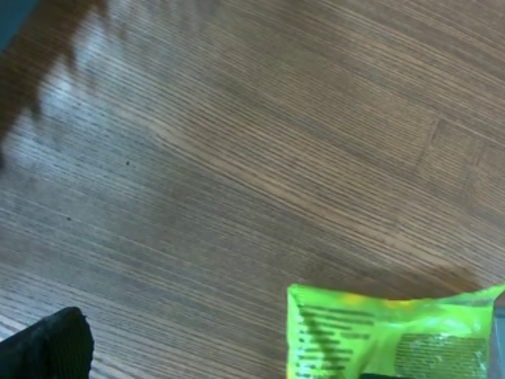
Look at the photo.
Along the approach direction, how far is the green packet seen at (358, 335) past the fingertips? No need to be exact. 11 centimetres
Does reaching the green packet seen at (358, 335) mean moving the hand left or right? right
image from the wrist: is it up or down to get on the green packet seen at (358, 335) down
